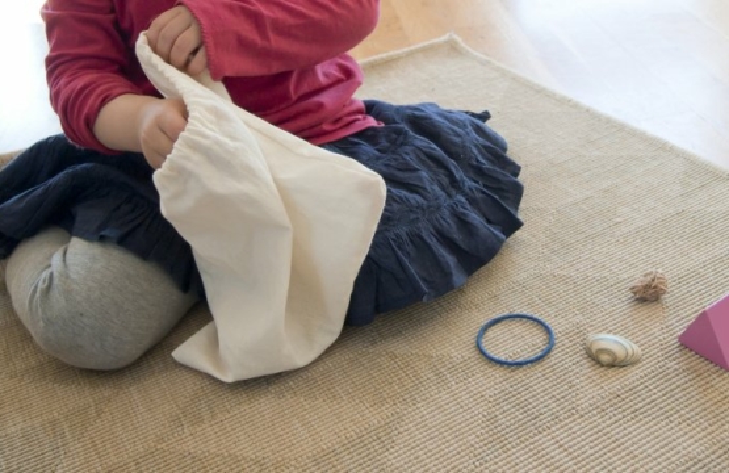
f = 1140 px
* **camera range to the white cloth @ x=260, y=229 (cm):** 91.0
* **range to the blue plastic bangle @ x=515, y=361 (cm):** 98.7
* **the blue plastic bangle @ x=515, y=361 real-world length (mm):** 68
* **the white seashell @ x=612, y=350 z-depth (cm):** 97.4
